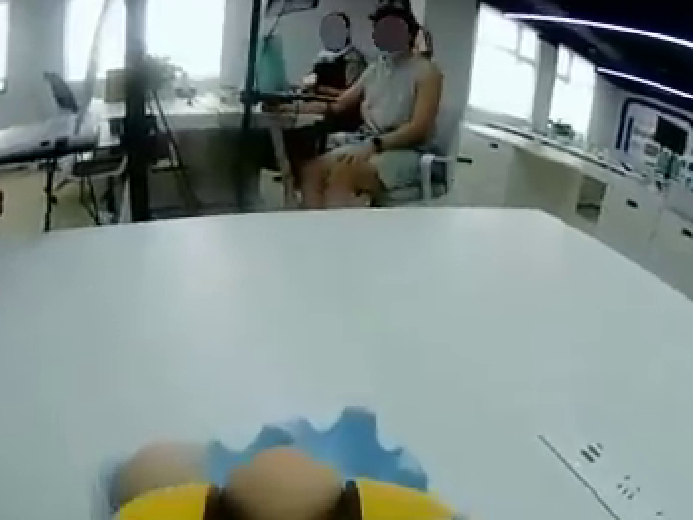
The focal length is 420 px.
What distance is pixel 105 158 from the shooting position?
178.0 cm

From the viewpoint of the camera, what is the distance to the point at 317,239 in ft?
1.714

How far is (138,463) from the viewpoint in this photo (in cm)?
13.8

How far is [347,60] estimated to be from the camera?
7.984 ft

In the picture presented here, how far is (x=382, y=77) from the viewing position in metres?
1.887

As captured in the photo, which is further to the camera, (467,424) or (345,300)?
(345,300)

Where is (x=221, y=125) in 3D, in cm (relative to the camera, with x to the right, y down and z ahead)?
(-58.0, -65.7, 184.8)

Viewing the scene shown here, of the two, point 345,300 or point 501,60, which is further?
point 501,60

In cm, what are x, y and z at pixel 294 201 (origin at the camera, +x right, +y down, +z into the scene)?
(-24.8, -28.2, 197.9)

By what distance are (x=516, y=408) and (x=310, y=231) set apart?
1.139ft

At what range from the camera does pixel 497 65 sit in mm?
5190

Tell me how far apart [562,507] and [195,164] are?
226.2cm

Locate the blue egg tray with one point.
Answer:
(327, 454)

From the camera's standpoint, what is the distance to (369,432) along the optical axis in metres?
0.211

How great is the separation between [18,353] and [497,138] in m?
3.146

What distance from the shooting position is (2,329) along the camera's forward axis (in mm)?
253

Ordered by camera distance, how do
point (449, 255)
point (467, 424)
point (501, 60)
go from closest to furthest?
1. point (467, 424)
2. point (449, 255)
3. point (501, 60)

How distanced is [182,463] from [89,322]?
21.0cm
